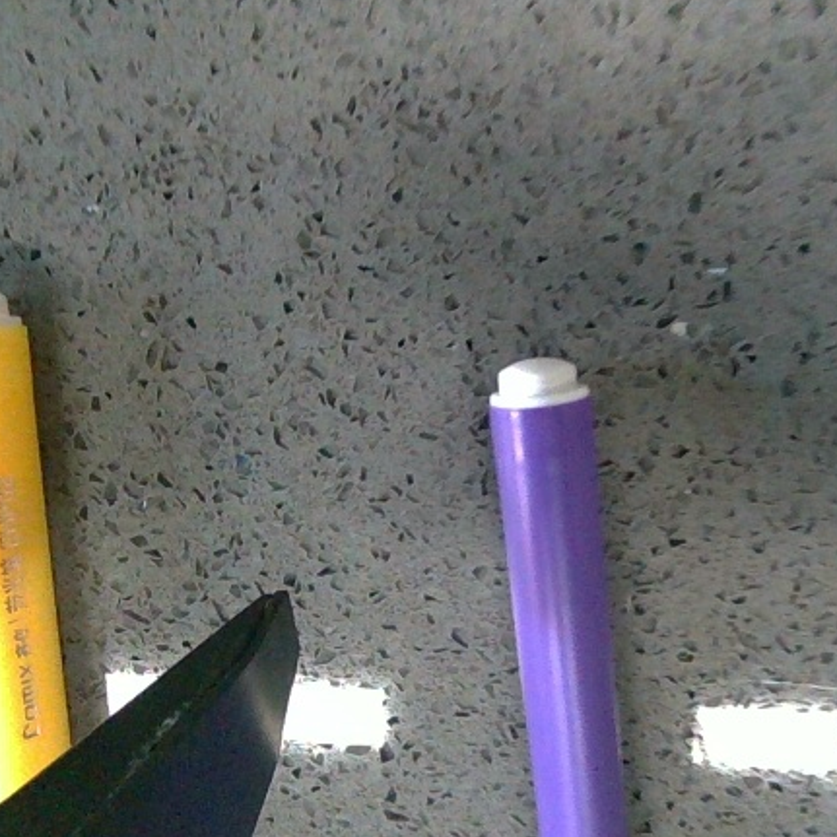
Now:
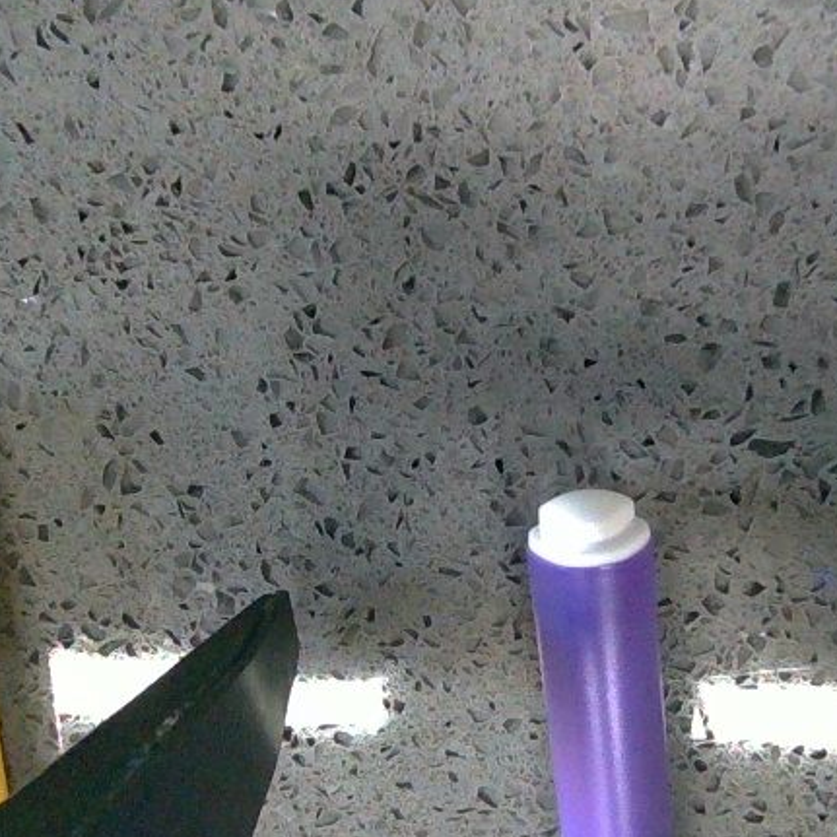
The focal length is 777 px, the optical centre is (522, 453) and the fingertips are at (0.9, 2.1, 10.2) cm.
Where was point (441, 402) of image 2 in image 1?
[422, 292]
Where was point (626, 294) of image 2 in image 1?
[570, 202]
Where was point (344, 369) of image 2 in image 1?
[345, 265]
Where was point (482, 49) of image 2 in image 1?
[456, 7]
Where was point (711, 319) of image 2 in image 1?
[639, 223]
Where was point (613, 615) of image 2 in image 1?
[555, 454]
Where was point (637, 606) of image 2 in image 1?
[576, 449]
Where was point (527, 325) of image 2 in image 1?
[491, 228]
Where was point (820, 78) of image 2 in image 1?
[720, 29]
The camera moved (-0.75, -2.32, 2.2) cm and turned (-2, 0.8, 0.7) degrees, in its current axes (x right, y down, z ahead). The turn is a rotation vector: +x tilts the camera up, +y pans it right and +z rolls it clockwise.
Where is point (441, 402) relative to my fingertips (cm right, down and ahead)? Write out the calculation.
In image 1: (422, 292)
Lens distortion: small
With the camera's turn undone = (422, 292) rotated by (2, -0.8, -0.7) degrees = (408, 264)
Parallax in y = 264 − 402 = -138 px
Pixels from centre = 264 − 453 = -189 px
Depth = (focal length × move down − pixels from centre × move ahead) / parallax = (777 × (-2.32) − (-189) × 2.2) / (-138) = (-1802.64 − (-415.8)) / (-138) = -1386.84 / (-138) = 10.0 cm
Right of the camera = (x − centre x) × depth / focal length = (441 − 522) × 10.0 / 777 = -1.0 cm
Down from the camera = (y − centre y) × depth / focal length = (402 − 453) × 10.0 / 777 = -0.7 cm
Offset = (right, down, depth) − fingertips = (-1.0, -0.7, 10.0) − (0.9, 2.1, 10.2) = (-1.9, -2.8, -0.2) cm
Between the fingers? no
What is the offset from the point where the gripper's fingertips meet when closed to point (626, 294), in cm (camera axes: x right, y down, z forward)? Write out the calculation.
In image 1: (570, 202)
Lens distortion: small
With the camera's turn undone = (570, 202) rotated by (2, -0.8, -0.7) degrees = (556, 171)
Parallax in y = 171 − 294 = -123 px
Pixels from centre = 171 − 453 = -282 px
Depth = (focal length × move down − pixels from centre × move ahead) / parallax = (777 × (-2.32) − (-282) × 2.2) / (-123) = (-1802.64 − (-620.4)) / (-123) = -1182.24 / (-123) = 9.6 cm
Right of the camera = (x − centre x) × depth / focal length = (626 − 522) × 9.6 / 777 = 1.3 cm
Down from the camera = (y − centre y) × depth / focal length = (294 − 453) × 9.6 / 777 = -2.0 cm
Offset = (right, down, depth) − fingertips = (1.3, -2.0, 9.6) − (0.9, 2.1, 10.2) = (0.4, -4.1, -0.6) cm
Between the fingers? no
